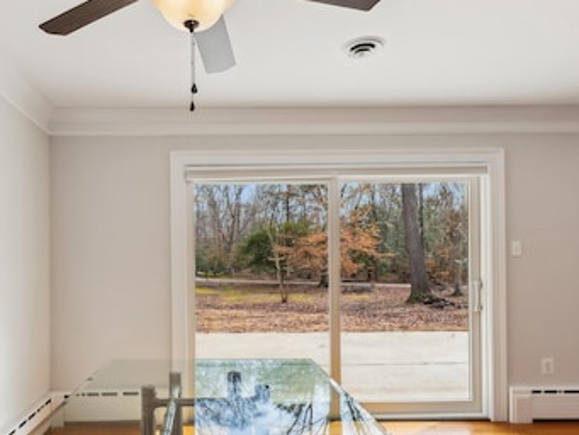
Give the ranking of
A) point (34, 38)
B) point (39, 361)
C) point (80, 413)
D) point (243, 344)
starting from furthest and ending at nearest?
1. point (243, 344)
2. point (39, 361)
3. point (34, 38)
4. point (80, 413)

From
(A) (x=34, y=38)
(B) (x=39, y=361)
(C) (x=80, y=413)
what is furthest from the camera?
(B) (x=39, y=361)

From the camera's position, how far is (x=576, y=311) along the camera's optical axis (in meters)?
4.11

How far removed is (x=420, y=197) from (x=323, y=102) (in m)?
1.11

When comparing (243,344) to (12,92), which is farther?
(243,344)

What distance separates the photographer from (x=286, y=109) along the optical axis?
3.80 meters

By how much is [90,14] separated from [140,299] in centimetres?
239

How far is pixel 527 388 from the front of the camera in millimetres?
3949

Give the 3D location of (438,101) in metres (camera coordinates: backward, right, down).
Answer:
(-3.85, 1.02, -0.81)

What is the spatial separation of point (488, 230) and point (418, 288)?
2.18ft

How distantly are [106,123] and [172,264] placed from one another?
3.83 ft

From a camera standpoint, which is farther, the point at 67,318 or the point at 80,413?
the point at 67,318

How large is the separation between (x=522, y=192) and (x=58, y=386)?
381cm

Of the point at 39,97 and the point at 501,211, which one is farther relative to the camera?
the point at 501,211

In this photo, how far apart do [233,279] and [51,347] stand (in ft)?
4.83

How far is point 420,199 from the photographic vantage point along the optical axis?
415 cm

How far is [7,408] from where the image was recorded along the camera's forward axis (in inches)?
101

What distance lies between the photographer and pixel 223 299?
12.3ft

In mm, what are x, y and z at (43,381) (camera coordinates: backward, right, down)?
(-3193, -1760, 1172)

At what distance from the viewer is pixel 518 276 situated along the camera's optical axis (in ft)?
13.3

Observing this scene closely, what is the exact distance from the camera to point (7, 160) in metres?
2.76

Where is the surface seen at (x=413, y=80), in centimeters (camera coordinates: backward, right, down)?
(-339, 75, -84)

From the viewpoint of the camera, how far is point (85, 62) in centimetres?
274
